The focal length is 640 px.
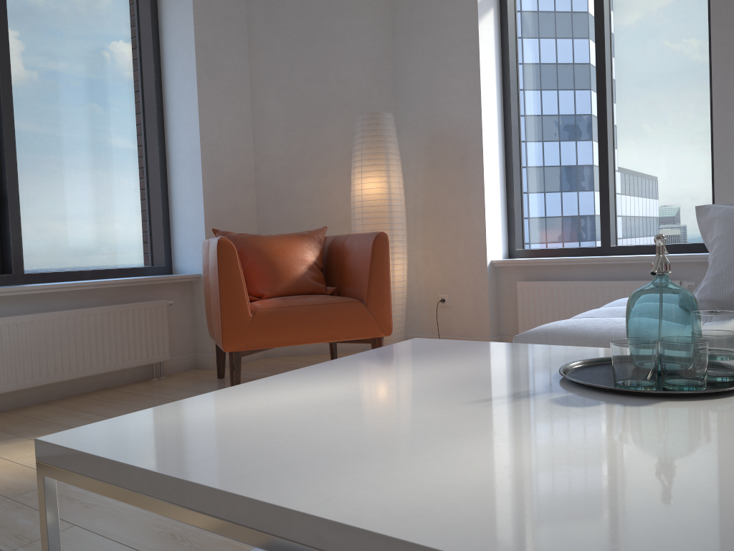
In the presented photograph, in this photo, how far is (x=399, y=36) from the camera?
437 cm

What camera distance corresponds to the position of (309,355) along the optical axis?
435 cm

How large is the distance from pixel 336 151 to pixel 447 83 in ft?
2.84

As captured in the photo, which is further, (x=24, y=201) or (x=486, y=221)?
(x=486, y=221)

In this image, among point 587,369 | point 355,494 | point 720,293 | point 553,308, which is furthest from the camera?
point 553,308

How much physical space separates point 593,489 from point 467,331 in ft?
11.7

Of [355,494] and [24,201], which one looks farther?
[24,201]

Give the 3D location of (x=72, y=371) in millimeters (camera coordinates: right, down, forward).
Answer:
(-1524, 498, 3284)

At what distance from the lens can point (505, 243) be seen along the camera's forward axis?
170 inches

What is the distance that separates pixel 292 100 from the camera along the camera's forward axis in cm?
431

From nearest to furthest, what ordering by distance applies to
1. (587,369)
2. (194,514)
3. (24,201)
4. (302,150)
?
(194,514) < (587,369) < (24,201) < (302,150)

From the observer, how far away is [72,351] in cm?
329

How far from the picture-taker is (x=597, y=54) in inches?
155

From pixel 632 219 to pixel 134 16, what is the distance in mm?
3429

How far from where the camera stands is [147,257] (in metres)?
4.14

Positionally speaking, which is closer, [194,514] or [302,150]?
[194,514]

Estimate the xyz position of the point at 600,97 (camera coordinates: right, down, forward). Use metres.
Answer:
(1.45, -1.11, 3.95)

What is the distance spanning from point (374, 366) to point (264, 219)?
10.0ft

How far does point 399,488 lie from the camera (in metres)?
0.69

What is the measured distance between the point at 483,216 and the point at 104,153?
240cm

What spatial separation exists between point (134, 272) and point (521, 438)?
3496 millimetres

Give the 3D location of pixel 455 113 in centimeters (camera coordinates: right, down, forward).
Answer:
(58, -106, 416)

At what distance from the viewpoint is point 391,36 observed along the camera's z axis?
441 centimetres
